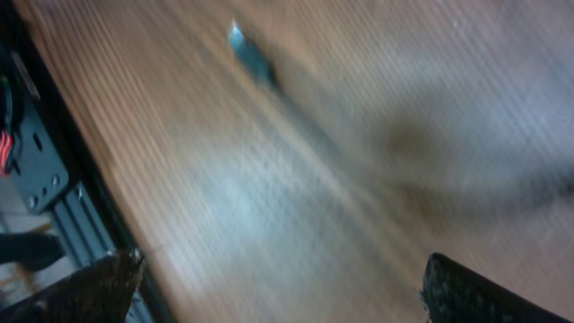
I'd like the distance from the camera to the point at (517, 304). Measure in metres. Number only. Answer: 0.062
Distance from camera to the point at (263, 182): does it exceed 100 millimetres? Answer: Yes.
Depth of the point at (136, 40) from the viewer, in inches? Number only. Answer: 8.7
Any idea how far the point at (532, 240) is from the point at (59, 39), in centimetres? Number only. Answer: 36.8
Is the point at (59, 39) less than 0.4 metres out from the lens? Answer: Yes.
